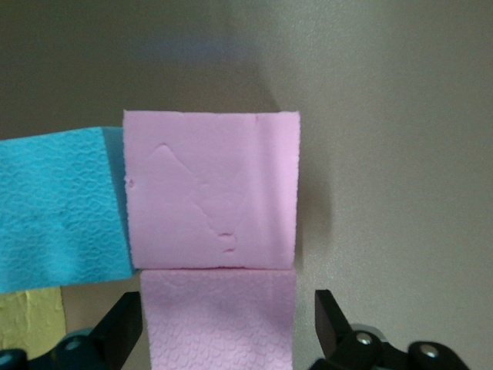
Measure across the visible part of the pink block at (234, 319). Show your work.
Physical span: about 6.0 cm
Opposite edges: (144, 319), (293, 319)
Span in pixels = 293 - 144 = 149 px
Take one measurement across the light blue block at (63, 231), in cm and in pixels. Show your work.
Physical span: about 5.8 cm
Opposite edges: (54, 133), (68, 284)
Span in pixels = sqrt((68 - 54)^2 + (284 - 133)^2) = 152 px
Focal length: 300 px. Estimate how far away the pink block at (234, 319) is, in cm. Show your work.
Depth = focal length * physical span / span in pixels = 300 * 6.0 / 149 = 12.1 cm
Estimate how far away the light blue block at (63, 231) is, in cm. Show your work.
Depth = focal length * physical span / span in pixels = 300 * 5.8 / 152 = 11.4 cm
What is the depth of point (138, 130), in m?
0.11
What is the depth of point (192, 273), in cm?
11.4
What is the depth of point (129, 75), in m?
0.16
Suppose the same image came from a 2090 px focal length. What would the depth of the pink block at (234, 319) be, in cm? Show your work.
Depth = focal length * physical span / span in pixels = 2090 * 6.0 / 149 = 84.2 cm
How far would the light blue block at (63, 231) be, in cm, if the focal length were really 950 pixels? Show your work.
Depth = focal length * physical span / span in pixels = 950 * 5.8 / 152 = 36.2 cm
